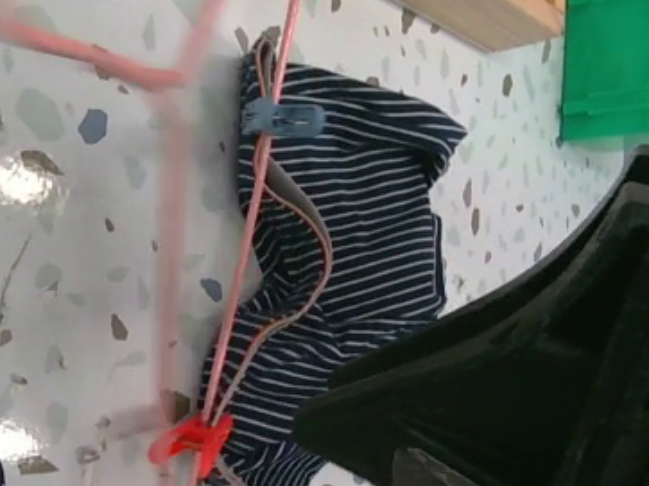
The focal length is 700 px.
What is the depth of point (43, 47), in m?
0.266
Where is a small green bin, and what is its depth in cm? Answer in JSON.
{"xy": [639, 17], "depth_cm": 54.9}
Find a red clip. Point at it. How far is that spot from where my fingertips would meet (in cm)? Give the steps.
Where the fingertips would meet: at (198, 462), depth ≈ 14.8 cm
Red clip: at (199, 438), depth ≈ 31.7 cm
Forward = object depth - fingertip depth = 31.7 - 14.8 = 16.9 cm
Right of the fingertips ≈ -0.9 cm
Down from the fingertips ≈ 1.7 cm
Straight-line distance = √(forward² + right² + down²) = √(16.9² + (-0.9)² + 1.7²) = 17.0 cm
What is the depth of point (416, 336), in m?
0.225
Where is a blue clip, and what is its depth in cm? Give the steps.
Position in the image: (264, 117)
Edges: (242, 114), (322, 122)
Apparent size = √((322 - 242)² + (122 - 114)²) = 80 px
Actual size ≈ 4.1 cm
Distance from the camera = focal length × actual size / apparent size = 700 × 4.1 / 80 = 35.9 cm
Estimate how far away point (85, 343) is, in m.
0.291
